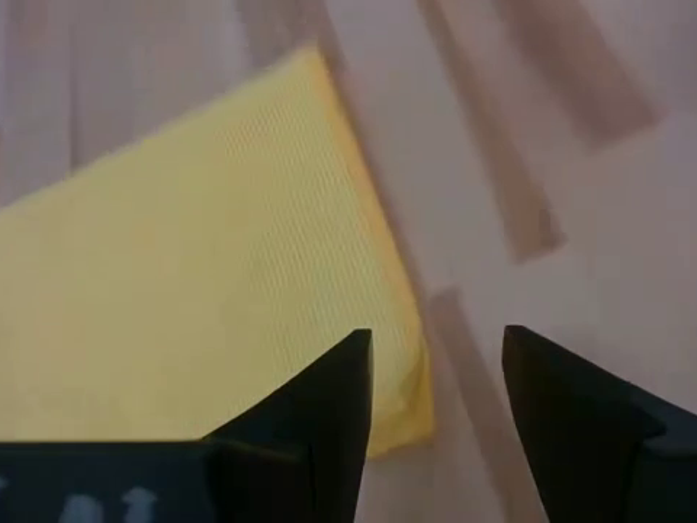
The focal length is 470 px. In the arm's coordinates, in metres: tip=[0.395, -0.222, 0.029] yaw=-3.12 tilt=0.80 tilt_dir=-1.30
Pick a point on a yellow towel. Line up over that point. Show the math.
Yellow towel: pixel (147, 292)
Going straight down, the gripper lands at: (452, 372)
Gap right in the image ≈ -0.108 m
Gap up in the image ≈ 0.033 m
Image right, in the arm's axes = (cos(yaw), sin(yaw)) = (cos(-3.12), sin(-3.12)) = (-1.000, -0.022)
Image up, in the arm's axes = (-sin(yaw), cos(yaw)) = (0.022, -1.000)
Move = gap right × image right + gap up × image up = -0.108 × (-1.000, -0.022) + 0.033 × (0.022, -1.000) = (0.109, -0.031) m
Goal = tip + move = (0.395, -0.222) + (0.109, -0.031) = (0.504, -0.253) m
Distance to move = √(0.109² + (-0.031)²) = 0.113 m
Lined up before the move (within 0.02 m)? 0.113 ≥ 0.02, so no
